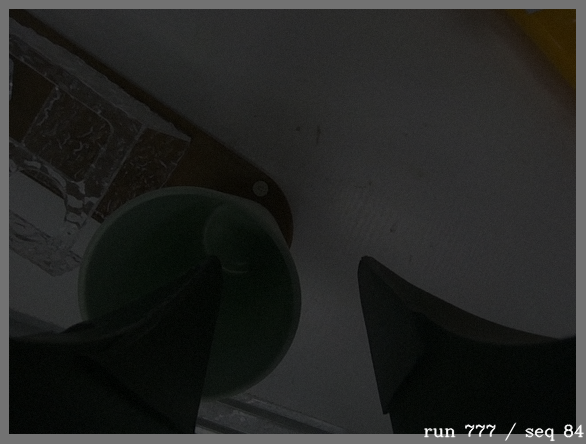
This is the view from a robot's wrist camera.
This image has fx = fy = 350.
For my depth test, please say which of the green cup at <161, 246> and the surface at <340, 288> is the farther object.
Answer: surface at <340, 288>
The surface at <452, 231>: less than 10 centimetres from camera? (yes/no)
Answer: no
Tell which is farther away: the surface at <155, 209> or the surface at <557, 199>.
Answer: surface at <557, 199>
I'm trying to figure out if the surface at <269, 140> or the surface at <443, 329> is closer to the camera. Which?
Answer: surface at <443, 329>
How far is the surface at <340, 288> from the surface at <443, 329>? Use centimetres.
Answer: 22.1
